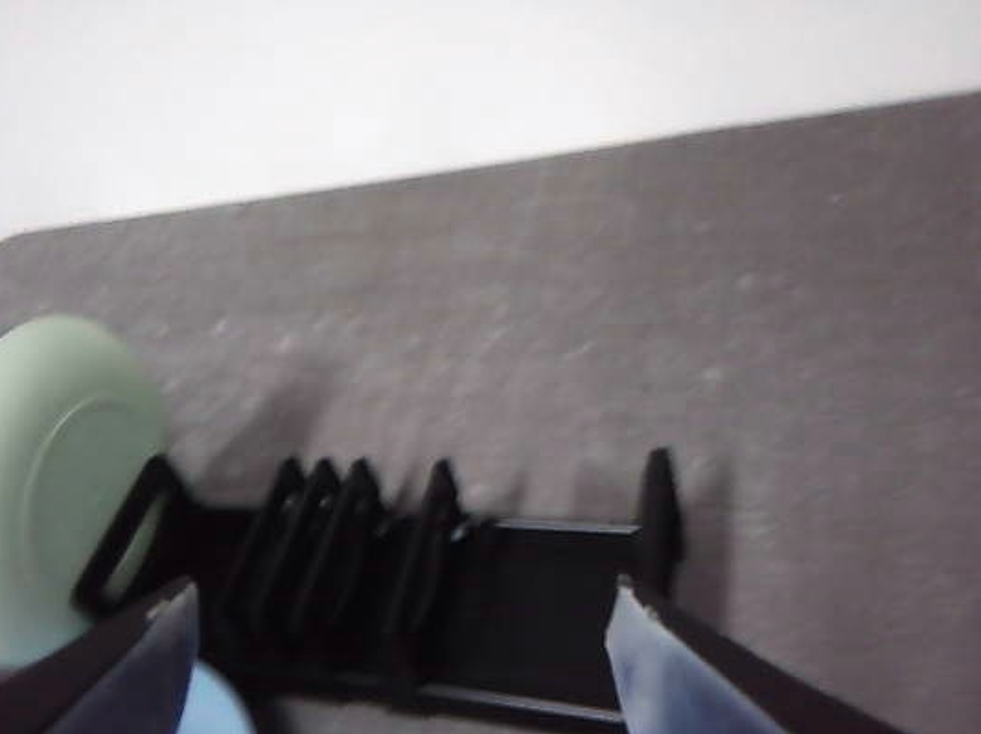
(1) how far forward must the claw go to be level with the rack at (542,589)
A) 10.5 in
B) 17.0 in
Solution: A) 10.5 in
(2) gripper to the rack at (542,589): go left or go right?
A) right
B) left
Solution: A) right
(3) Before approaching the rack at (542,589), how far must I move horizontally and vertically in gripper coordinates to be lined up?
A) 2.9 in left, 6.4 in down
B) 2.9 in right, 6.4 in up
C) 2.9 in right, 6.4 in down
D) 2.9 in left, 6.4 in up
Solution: C) 2.9 in right, 6.4 in down
